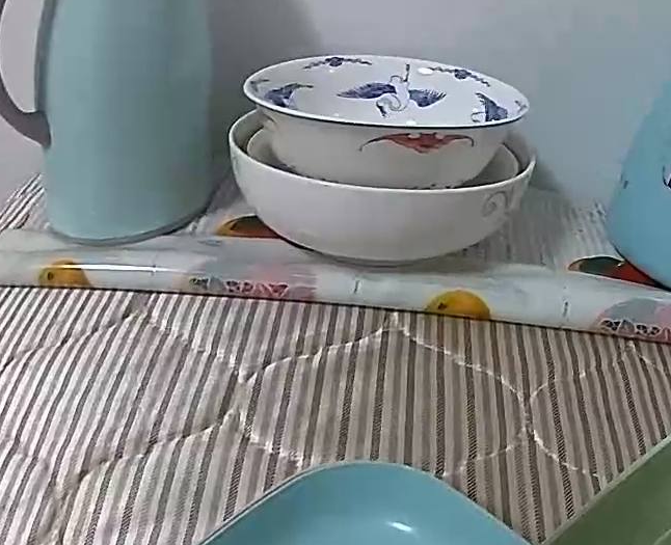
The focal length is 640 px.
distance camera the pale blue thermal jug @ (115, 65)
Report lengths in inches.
14.4 inches.

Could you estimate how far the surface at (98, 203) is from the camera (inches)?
16.1 inches.

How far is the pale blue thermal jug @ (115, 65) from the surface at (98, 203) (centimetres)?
9.4 centimetres.

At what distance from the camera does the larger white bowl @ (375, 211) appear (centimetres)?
33.7 centimetres.

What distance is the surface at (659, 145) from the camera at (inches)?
15.4 inches.

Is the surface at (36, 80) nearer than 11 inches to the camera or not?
No.

